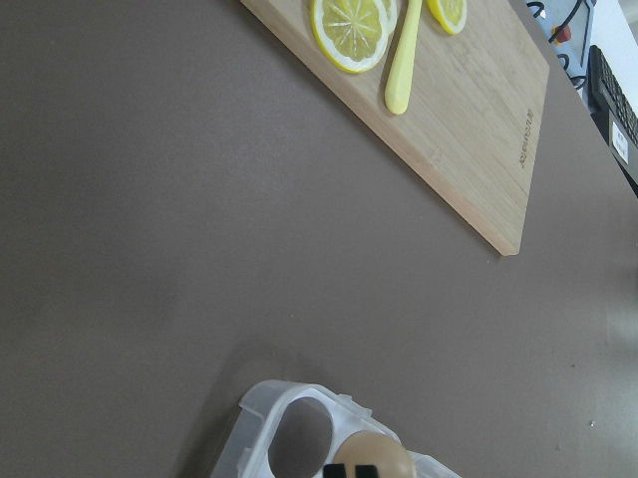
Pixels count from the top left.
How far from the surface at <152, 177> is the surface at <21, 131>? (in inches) about 2.2 in
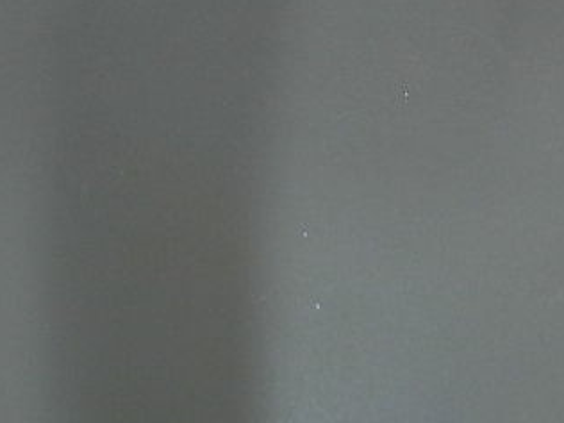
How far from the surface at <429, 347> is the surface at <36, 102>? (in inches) about 8.1 in
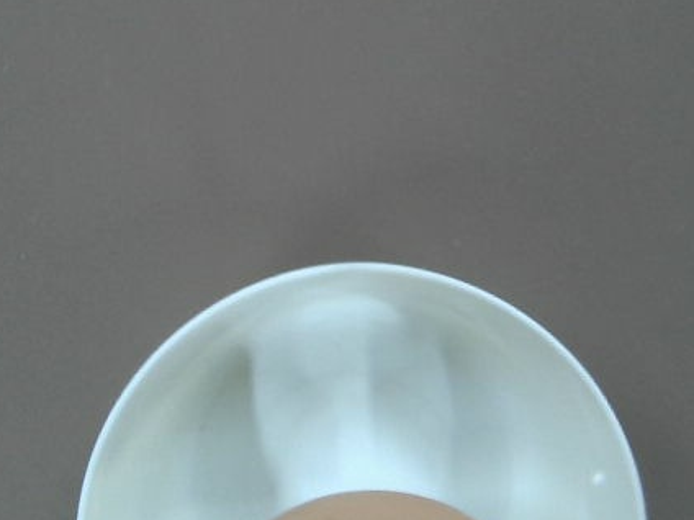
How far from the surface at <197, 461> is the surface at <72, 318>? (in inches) about 2.1 in
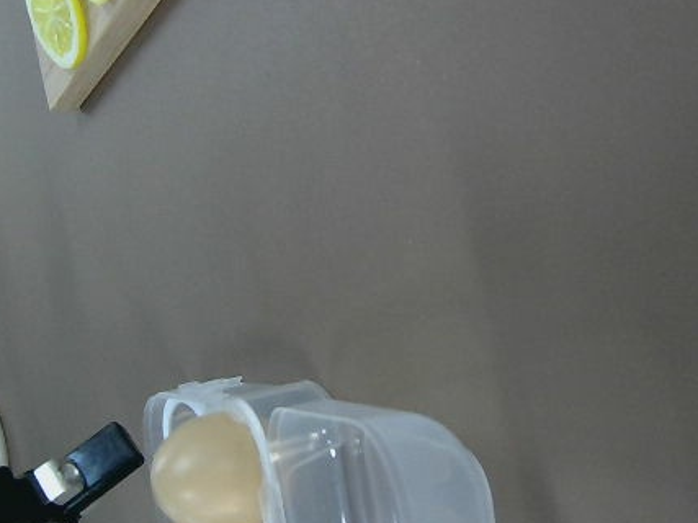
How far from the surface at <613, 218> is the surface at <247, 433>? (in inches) about 5.2 in
